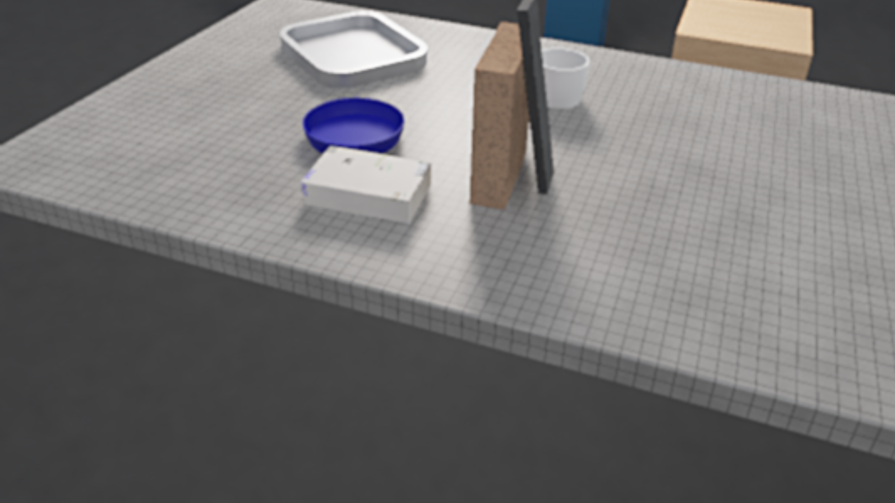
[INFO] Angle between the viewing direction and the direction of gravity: 52 deg
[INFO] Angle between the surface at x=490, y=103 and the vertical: 0 deg
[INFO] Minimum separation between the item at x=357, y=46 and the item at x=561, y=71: 15 centimeters
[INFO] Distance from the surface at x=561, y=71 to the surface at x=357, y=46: 30 centimeters
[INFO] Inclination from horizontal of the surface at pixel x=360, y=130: 0 deg
